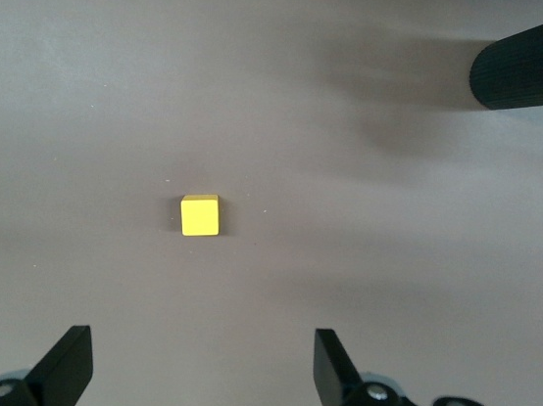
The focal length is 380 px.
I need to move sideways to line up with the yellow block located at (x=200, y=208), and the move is 28 millimeters left.
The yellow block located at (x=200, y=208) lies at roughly 513 millimeters from the camera.
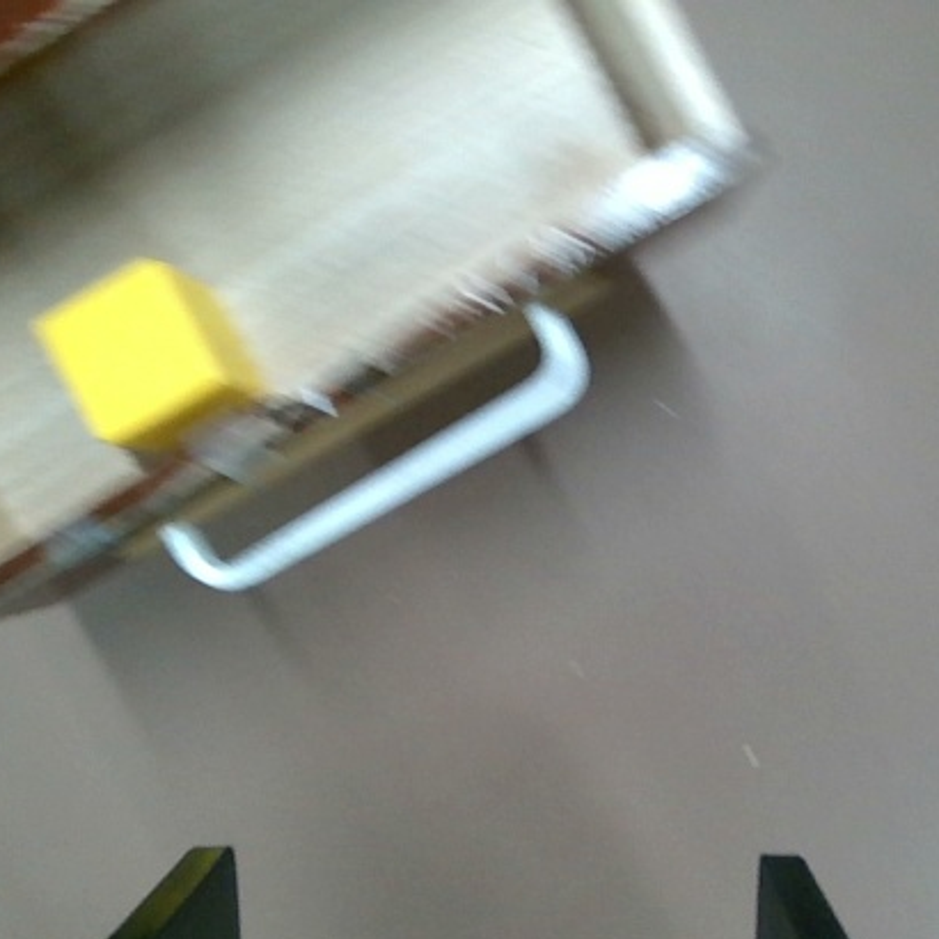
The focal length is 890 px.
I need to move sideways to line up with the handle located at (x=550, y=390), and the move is 7 millimeters right.
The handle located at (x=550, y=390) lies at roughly 317 millimeters from the camera.
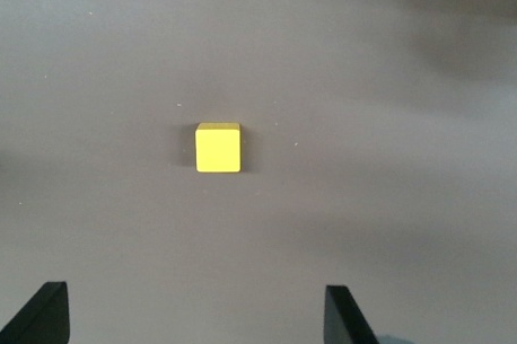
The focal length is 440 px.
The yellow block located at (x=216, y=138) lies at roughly 487 millimeters from the camera.
